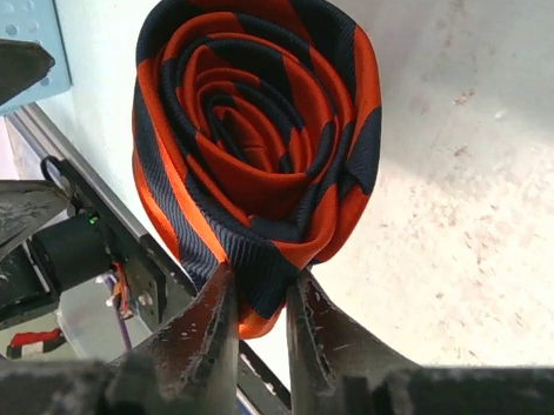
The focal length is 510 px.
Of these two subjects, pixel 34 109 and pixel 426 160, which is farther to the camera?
pixel 34 109

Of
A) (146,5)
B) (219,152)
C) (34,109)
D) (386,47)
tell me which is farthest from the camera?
(34,109)

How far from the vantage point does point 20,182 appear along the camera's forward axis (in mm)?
164

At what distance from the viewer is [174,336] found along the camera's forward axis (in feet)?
0.30

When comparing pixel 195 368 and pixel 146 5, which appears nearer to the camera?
pixel 195 368

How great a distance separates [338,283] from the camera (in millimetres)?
253

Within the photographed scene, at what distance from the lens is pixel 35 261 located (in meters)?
0.43

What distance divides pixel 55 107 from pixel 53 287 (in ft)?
0.59

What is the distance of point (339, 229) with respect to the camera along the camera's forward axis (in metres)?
0.13

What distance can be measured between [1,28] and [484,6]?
0.36 m

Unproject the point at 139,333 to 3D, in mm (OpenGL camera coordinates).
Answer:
(-144, -131, -523)

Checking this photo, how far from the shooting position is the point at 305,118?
144 millimetres

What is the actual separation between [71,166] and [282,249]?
17.80 inches

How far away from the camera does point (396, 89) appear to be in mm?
183

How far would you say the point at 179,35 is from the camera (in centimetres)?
14.0

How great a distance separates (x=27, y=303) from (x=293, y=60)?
1.179ft

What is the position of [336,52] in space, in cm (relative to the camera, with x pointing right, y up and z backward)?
(1.7, 4.5, -14.7)

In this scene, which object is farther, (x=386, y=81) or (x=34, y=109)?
(x=34, y=109)

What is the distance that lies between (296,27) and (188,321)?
0.10m

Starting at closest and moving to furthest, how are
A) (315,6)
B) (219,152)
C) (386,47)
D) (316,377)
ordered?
(316,377)
(219,152)
(315,6)
(386,47)

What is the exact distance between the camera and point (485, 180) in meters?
0.17

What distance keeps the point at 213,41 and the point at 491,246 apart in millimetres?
116

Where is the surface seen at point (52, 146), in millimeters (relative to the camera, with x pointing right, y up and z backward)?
(-245, 66, -544)
